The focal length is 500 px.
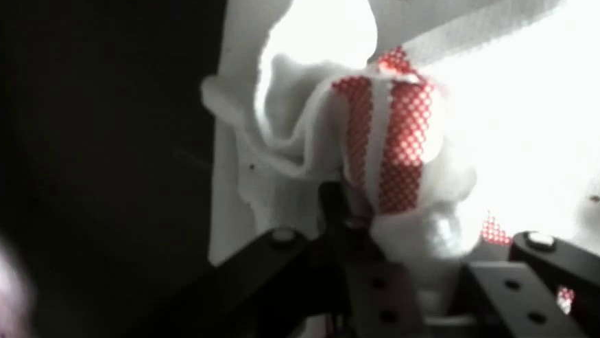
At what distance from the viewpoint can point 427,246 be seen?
11.5 cm

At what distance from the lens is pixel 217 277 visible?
0.349ft

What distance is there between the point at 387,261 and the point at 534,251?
1.55 inches

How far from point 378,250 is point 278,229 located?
0.079 feet

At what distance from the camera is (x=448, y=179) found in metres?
0.124

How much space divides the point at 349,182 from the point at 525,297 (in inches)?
2.08

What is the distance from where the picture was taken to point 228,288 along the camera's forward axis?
10.3 centimetres

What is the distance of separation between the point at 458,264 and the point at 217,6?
4.35 inches

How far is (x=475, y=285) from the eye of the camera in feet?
0.340

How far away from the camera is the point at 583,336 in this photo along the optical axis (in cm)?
8.8

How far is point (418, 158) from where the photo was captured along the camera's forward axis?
0.124m

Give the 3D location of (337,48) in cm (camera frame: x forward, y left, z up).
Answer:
(15.1, -1.1, 3.6)

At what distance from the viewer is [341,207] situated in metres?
0.140

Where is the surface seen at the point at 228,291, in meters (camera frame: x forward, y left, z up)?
(0.102, 0.015, -0.025)

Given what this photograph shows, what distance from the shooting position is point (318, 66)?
5.77 inches

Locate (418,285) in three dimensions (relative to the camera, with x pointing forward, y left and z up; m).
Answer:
(0.114, -0.026, -0.026)

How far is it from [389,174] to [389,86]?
2.2 cm
